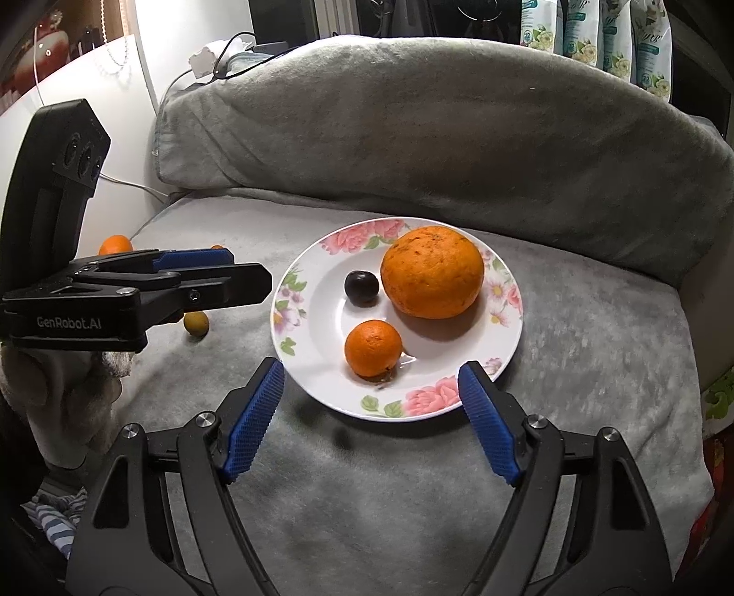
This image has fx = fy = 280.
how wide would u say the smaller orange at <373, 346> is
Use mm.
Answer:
36
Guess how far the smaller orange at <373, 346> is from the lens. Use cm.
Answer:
16.1
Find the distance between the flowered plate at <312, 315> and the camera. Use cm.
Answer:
21.0
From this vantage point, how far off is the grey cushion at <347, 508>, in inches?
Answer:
4.9
